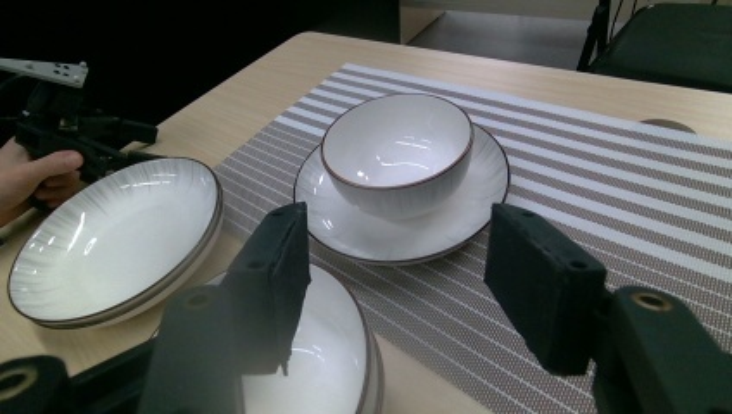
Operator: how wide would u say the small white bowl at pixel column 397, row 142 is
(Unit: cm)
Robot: 10.9cm
